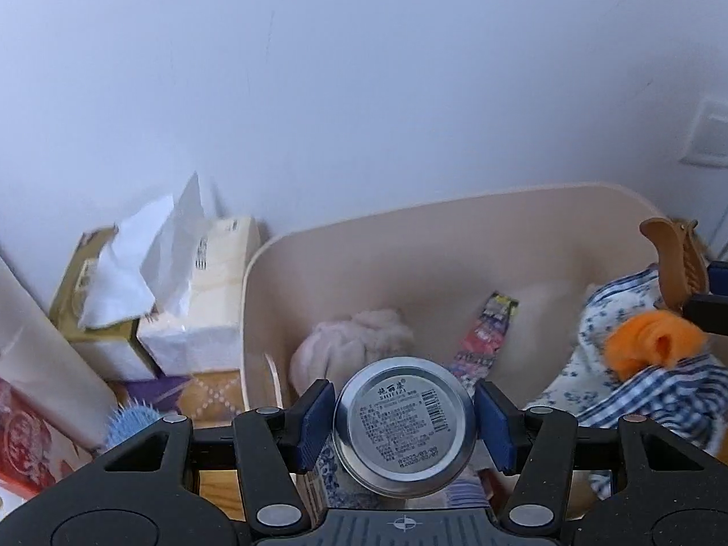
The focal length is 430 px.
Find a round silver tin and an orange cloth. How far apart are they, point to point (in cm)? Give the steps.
Round silver tin: pixel (405, 426), depth ≈ 12.5 cm
Orange cloth: pixel (650, 342), depth ≈ 16.9 cm
Difference in the image plane ≈ 11.1 cm
Depth difference = 16.9 − 12.5 = 4.4 cm
Straight-line distance = √(difference in the image plane² + depth difference²) = √(11.1² + 4.4²) = 11.9 cm
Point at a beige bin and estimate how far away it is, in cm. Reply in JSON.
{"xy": [348, 241], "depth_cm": 28.0}
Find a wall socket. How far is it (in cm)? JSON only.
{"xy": [721, 133], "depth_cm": 36.8}
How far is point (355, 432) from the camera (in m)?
0.124
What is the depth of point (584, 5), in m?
0.271
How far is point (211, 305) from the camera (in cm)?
29.2
